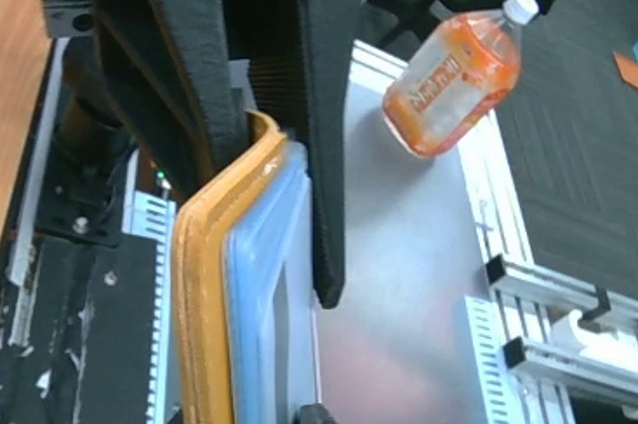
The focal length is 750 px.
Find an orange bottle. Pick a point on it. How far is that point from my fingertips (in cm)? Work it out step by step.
Where the fingertips would meet: pixel (253, 407), depth ~ 14.9 cm
Orange bottle: pixel (461, 75), depth ~ 80.7 cm
Forward = object depth - fingertip depth = 80.7 - 14.9 = 65.8 cm
Right of the fingertips ~ 22.2 cm
Down from the fingertips ~ -27.5 cm
Distance = sqrt(forward**2 + right**2 + down**2) = sqrt(65.8**2 + 22.2**2 + (-27.5)**2) = 74.7 cm
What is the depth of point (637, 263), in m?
2.851
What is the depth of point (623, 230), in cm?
291.7
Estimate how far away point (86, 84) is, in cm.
57.5
